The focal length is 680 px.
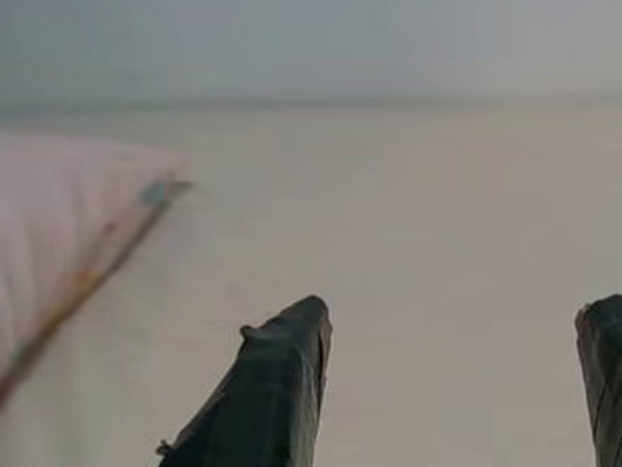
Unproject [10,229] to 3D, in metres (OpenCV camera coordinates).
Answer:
(-0.268, -0.004, 0.648)

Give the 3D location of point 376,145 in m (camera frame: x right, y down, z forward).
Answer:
(0.088, -0.117, 0.913)

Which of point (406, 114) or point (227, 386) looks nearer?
point (227, 386)

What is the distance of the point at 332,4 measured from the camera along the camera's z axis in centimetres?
96.1

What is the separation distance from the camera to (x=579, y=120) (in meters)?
0.907

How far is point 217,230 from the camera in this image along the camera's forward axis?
0.810 m

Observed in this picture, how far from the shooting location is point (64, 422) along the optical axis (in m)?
0.603

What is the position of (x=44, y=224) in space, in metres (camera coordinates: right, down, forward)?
(-0.249, -0.009, 0.675)

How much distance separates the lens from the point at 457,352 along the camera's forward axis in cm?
59.7

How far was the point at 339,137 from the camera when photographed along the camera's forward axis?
943 millimetres

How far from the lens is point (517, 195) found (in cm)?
78.2

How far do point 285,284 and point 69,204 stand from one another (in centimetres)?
22.8

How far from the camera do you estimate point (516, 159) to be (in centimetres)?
84.5

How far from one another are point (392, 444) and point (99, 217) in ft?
1.279

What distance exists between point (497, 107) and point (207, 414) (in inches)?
37.77

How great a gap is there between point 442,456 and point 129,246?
0.449 metres

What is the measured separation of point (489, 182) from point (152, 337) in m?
0.423

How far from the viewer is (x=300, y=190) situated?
0.849 m

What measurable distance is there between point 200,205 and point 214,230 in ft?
0.187
